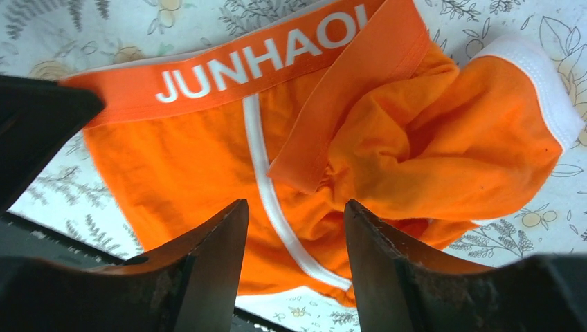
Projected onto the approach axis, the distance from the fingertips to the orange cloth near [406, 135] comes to 1.3 inches.
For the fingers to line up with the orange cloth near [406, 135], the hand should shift 2.3 inches to the right.
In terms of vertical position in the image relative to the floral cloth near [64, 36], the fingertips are further down.
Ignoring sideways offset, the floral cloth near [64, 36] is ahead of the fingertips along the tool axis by 3.7 inches.
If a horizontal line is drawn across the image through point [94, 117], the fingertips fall below it.
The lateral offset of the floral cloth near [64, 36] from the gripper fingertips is 5.5 inches to the left.
